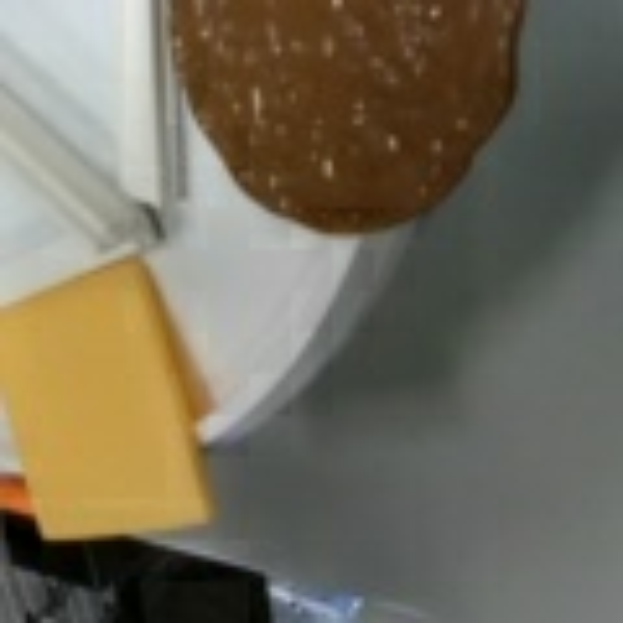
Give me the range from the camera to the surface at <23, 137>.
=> about 163 mm
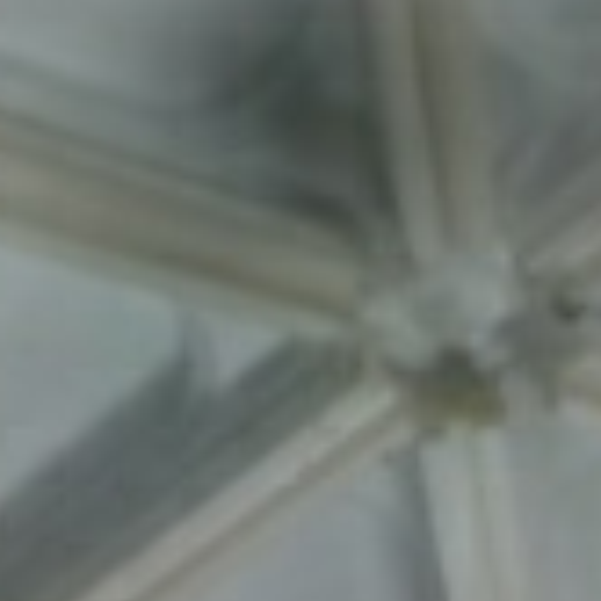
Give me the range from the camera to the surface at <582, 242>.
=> about 101 mm
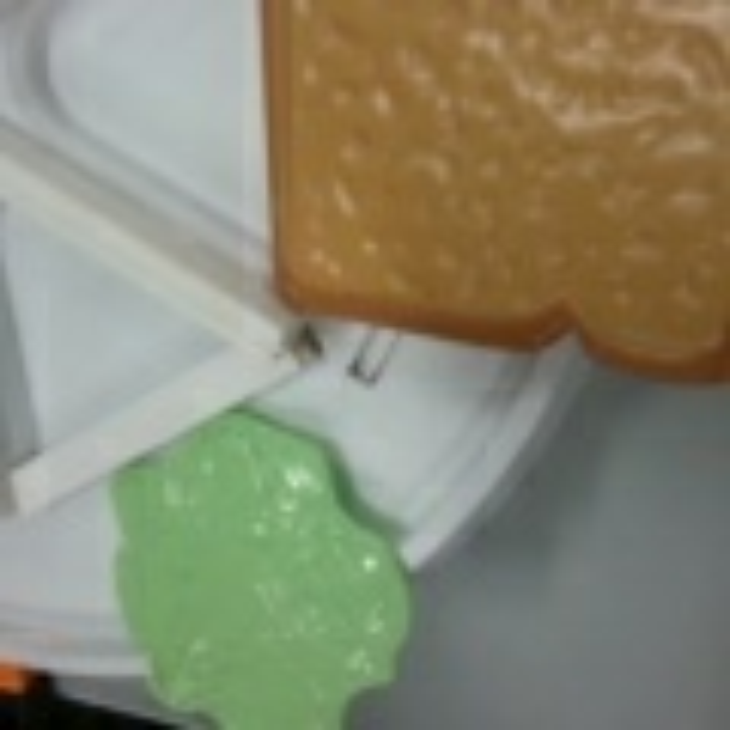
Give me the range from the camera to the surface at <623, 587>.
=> about 278 mm
